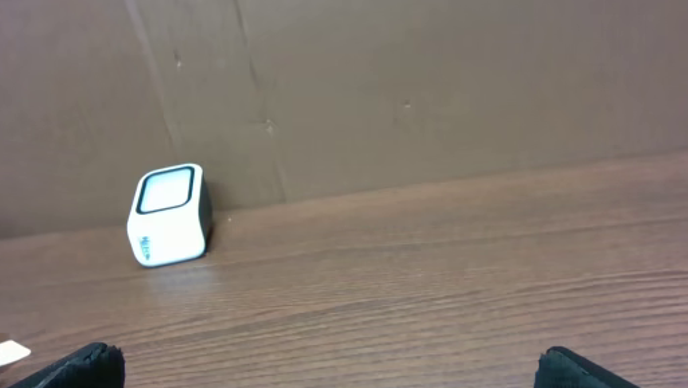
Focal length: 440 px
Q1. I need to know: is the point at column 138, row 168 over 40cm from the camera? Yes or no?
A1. Yes

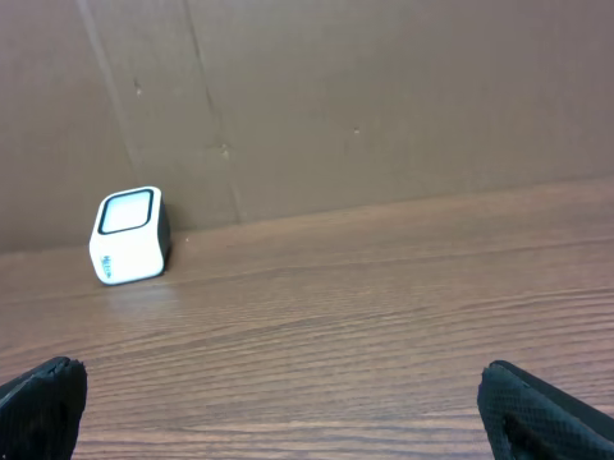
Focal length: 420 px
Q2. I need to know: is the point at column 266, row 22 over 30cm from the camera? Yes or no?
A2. Yes

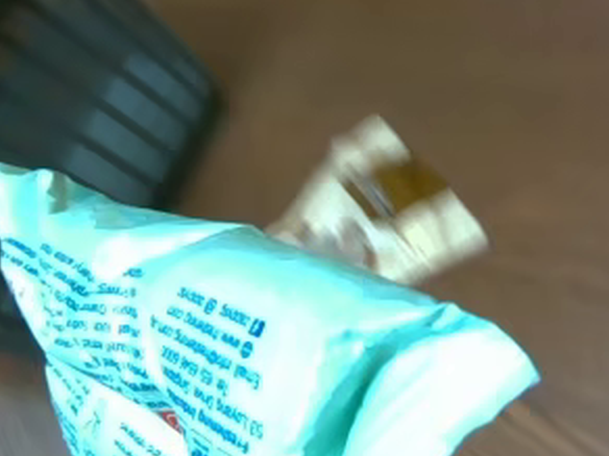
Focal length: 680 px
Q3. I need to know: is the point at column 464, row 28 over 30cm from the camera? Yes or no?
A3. Yes

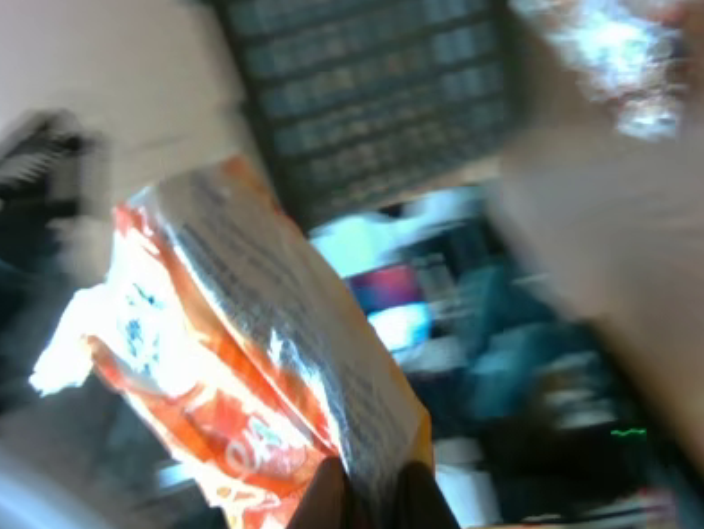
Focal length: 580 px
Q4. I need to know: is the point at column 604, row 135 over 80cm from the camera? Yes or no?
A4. No

